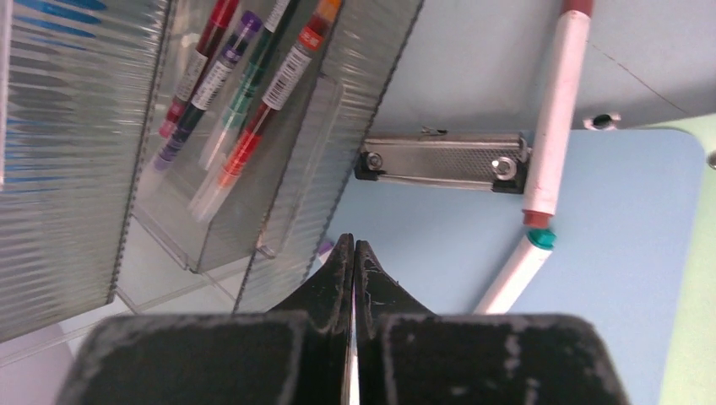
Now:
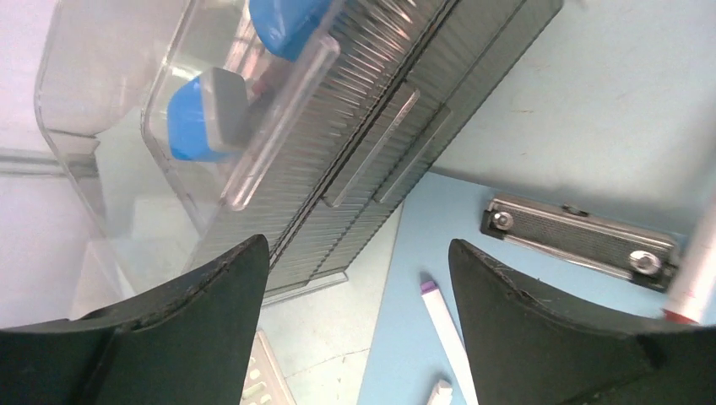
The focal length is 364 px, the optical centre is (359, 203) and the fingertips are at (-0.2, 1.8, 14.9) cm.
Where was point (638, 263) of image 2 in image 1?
[498, 170]
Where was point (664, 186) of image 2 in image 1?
[512, 87]
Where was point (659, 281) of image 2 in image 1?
[516, 183]
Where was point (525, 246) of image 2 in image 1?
[398, 182]
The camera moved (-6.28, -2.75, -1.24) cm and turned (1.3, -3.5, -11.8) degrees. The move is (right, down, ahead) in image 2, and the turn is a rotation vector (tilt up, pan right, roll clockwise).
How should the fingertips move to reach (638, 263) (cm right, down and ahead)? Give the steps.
Same point in image 1: (498, 170)
Lens distortion: small
With the camera's turn undone = (498, 170) rotated by (-1.3, 3.5, 11.8) degrees = (527, 210)
Disparity in x = 527 - 638 = -111 px
Pixels from centre = 527 - 359 = 168 px
Depth = (focal length * move right - pixels from centre * move ahead) / disparity = (364 * (-6.28) - 168 * (-1.24)) / (-111) = (-2285.92 - (-208.32)) / (-111) = -2077.6 / (-111) = 18.7 cm
Right of the camera: about 14.5 cm
Down from the camera: about 3.1 cm
Offset = (right, down, depth) - fingertips = (14.5, 3.1, 18.7) - (-0.2, 1.8, 14.9) = (14.7, 1.3, 3.8) cm
Would closing now pinch that exact spot? no
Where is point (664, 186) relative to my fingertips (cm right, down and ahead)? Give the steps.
Same point in image 1: (512, 87)
Lens distortion: small
With the camera's turn undone = (512, 87) rotated by (-1.3, 3.5, 11.8) degrees = (558, 129)
Disparity in x = 558 - 664 = -106 px
Pixels from centre = 558 - 359 = 199 px
Depth = (focal length * move right - pixels from centre * move ahead) / disparity = (364 * (-6.28) - 199 * (-1.24)) / (-106) = (-2285.92 - (-246.76)) / (-106) = -2039.16 / (-106) = 19.2 cm
Right of the camera: about 16.3 cm
Down from the camera: about -1.0 cm
Offset = (right, down, depth) - fingertips = (16.3, -1.0, 19.2) - (-0.2, 1.8, 14.9) = (16.5, -2.8, 4.3) cm
Would closing now pinch that exact spot? no
